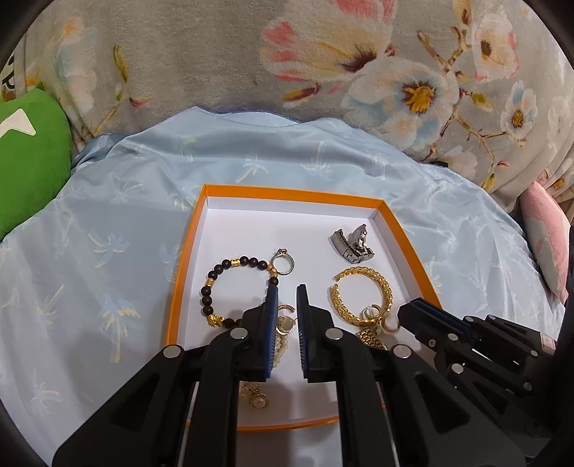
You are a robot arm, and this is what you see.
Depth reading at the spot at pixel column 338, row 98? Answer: 0.290 metres.
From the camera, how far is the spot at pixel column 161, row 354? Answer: 0.059 metres.
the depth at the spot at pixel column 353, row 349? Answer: 0.067 metres.
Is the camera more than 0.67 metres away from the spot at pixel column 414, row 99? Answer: No.
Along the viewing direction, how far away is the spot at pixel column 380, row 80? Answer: 0.256 metres.
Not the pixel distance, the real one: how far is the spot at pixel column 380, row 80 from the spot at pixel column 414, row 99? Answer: 0.070 metres.
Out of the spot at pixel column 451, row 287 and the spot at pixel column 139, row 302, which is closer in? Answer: The spot at pixel column 139, row 302.
